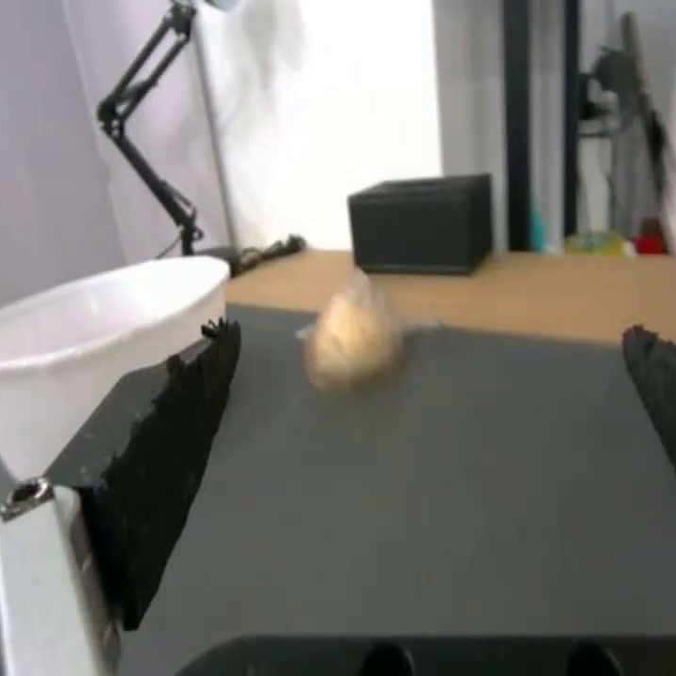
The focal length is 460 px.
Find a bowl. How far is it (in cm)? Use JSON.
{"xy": [33, 364], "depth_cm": 31.9}
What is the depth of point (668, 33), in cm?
222.0
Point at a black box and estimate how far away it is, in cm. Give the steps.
Pixel: (424, 223)
Opposite edges: (351, 228), (491, 223)
Span in pixels = √((491 - 351)² + (228 - 223)²) = 140 px
Physical span ≈ 22.0 cm
Depth = focal length × physical span / span in pixels = 460 × 22.0 / 140 = 72.3 cm
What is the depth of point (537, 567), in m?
0.263
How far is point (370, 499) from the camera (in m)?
0.329
